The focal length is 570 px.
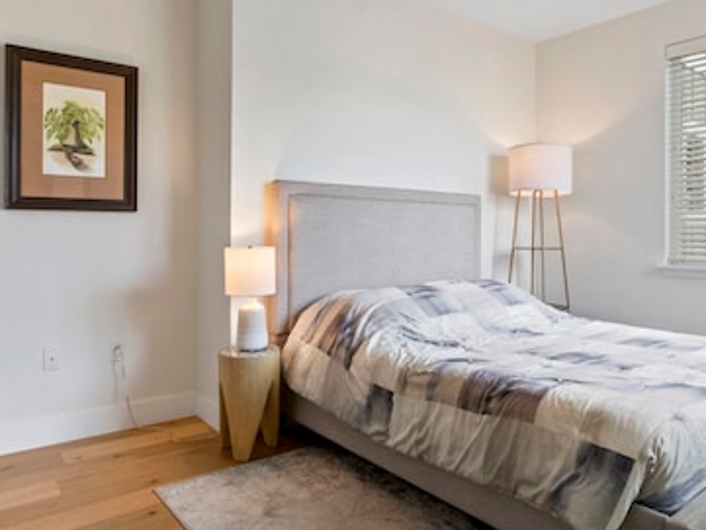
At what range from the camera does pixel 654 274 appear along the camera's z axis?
3.63 meters

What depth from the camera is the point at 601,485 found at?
150 cm

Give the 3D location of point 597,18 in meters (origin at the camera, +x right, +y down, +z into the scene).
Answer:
(1.73, -1.74, 3.78)

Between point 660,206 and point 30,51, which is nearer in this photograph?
point 30,51

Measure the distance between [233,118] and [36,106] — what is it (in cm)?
93

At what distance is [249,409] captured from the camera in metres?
2.76

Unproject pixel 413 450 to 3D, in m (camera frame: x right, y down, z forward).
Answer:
(0.23, 0.69, 2.15)

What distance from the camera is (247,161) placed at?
303cm

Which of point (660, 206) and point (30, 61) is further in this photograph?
point (660, 206)

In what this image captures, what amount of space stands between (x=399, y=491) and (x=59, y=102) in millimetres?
2475

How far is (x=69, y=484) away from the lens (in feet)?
8.55

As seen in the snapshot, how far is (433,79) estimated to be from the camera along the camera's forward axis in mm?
3768

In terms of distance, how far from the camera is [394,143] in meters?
3.60

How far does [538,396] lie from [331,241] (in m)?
1.68

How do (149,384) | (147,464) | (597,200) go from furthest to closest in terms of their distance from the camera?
(597,200) > (149,384) > (147,464)

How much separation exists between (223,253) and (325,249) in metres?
0.54

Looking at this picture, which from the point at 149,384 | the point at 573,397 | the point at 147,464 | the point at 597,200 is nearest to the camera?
the point at 573,397

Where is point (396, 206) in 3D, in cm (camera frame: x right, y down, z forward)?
(27, -37, 349)

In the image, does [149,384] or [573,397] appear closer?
[573,397]

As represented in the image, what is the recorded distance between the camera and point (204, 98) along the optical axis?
129 inches

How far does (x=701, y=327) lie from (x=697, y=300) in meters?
0.17

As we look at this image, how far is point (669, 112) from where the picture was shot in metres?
3.51

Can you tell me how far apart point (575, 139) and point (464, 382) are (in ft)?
9.09
